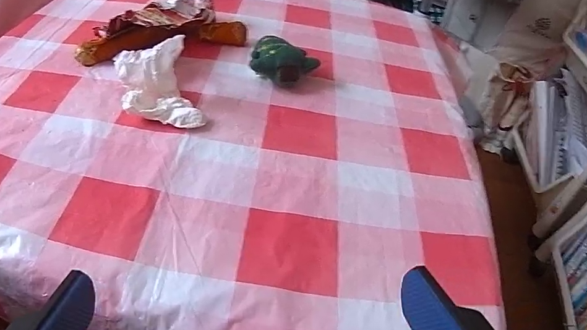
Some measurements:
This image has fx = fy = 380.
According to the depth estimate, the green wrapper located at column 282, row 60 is 31 cm from the camera.
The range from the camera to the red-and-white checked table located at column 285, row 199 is 24 cm.
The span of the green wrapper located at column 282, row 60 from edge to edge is 6 cm.
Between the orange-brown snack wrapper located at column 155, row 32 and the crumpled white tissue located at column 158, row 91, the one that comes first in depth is the crumpled white tissue.
